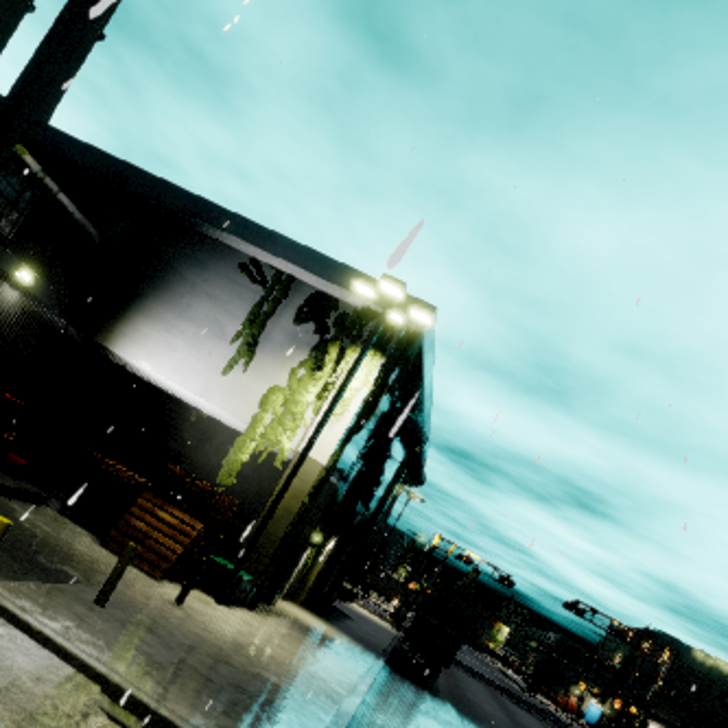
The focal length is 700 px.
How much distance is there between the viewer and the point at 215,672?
11204mm

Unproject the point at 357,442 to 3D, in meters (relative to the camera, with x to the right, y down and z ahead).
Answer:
(-0.35, 3.23, 27.14)

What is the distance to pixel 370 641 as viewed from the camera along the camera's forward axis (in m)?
31.5

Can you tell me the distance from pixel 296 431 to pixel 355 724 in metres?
9.64

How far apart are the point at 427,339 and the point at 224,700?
14.7 m

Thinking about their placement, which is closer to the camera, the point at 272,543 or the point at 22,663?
the point at 22,663

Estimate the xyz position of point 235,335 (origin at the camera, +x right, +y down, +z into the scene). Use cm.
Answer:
(-430, -77, 2302)

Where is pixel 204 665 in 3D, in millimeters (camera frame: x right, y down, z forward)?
(-2769, 5232, 11220)

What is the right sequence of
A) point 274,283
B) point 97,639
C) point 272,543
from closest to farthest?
point 97,639 < point 272,543 < point 274,283

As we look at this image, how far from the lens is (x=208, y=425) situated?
26292mm

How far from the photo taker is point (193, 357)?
22.9m

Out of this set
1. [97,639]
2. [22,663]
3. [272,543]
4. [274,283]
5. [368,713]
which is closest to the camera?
[22,663]

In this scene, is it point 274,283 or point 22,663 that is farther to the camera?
point 274,283

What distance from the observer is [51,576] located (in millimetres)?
11865

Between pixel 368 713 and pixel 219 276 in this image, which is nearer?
pixel 368 713

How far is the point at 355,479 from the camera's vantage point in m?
29.2

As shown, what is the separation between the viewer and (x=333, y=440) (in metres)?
21.1

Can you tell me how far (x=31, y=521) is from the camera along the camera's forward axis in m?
15.5

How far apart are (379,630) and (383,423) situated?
60.1ft

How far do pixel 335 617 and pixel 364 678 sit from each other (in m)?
14.3

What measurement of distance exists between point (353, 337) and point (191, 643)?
39.0ft

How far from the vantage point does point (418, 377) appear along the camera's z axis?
2630 centimetres

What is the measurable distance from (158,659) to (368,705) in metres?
8.94
